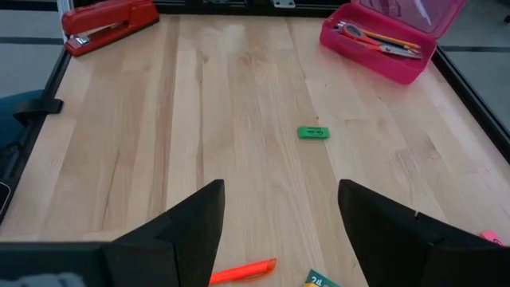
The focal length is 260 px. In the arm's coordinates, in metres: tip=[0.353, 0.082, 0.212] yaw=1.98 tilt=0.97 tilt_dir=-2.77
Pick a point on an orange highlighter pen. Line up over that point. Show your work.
Orange highlighter pen: at (252, 271)
Where the gripper would land: (253, 271)
Offset right in the picture ≈ -0.001 m
Offset up in the picture ≈ -0.001 m
Picture right, in the arm's axes = (cos(yaw), sin(yaw)) = (cos(1.98), sin(1.98)) = (-0.398, 0.917)
Picture up, in the arm's axes = (-sin(yaw), cos(yaw)) = (-0.917, -0.398)
Move = offset right × picture right + offset up × picture up = -0.001 × (-0.398, 0.917) + (-0.001) × (-0.917, -0.398) = (0.001, -0.001) m
Target = tip + move = (0.353, 0.082) + (0.001, -0.001) = (0.354, 0.081) m
Length of the move = √(0.001² + (-0.001)²) = 0.001 m
Lined up before moving (within 0.02 m)? 0.001 < 0.02, so yes
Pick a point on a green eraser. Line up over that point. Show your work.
Green eraser: at (317, 132)
Where the gripper would land: (253, 271)
Offset right in the picture ≈ 0.100 m
Offset up in the picture ≈ 0.200 m
Picture right, in the arm's axes = (cos(yaw), sin(yaw)) = (cos(1.98), sin(1.98)) = (-0.398, 0.917)
Picture up, in the arm's axes = (-sin(yaw), cos(yaw)) = (-0.917, -0.398)
Move = offset right × picture right + offset up × picture up = 0.100 × (-0.398, 0.917) + 0.200 × (-0.917, -0.398) = (-0.223, 0.012) m
Target = tip + move = (0.353, 0.082) + (-0.223, 0.012) = (0.130, 0.094) m
Length of the move = √((-0.223)² + 0.012²) = 0.223 m
Lined up before moving (within 0.02 m)? 0.223 ≥ 0.02, so no
